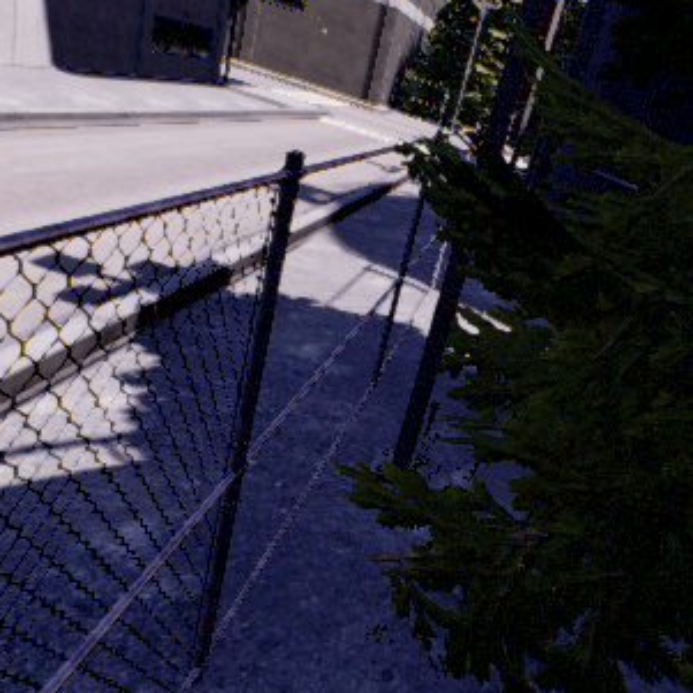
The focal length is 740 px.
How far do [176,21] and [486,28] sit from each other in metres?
35.9

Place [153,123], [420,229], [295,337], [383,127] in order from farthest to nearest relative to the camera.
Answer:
[383,127], [153,123], [420,229], [295,337]

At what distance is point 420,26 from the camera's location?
243 feet

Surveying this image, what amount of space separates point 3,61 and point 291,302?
19.9 meters

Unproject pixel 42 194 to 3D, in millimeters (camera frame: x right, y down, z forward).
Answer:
(-5131, -2566, 14435)

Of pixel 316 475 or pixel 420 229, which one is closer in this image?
pixel 316 475

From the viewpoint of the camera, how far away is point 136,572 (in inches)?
212

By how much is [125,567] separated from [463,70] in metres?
65.2

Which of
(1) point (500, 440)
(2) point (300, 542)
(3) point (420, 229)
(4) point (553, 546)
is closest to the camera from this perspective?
(4) point (553, 546)

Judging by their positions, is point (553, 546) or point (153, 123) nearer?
point (553, 546)

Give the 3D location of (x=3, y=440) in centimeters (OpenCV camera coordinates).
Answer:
(-299, 89, 722)

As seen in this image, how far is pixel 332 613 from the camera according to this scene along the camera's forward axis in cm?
532

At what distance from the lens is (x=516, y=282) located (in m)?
5.26

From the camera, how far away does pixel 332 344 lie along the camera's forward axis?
34.5 feet

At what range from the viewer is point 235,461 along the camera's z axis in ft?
13.1

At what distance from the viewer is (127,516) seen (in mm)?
5982

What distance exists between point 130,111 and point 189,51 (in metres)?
17.5

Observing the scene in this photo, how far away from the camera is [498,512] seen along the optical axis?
4.33 meters

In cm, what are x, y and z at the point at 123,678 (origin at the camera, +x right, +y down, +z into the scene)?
(-129, 198, 449)

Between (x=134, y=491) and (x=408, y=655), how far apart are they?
8.81 feet

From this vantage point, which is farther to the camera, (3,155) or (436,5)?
(436,5)

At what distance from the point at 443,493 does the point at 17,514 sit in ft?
11.0

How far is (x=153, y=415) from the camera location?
8.08m
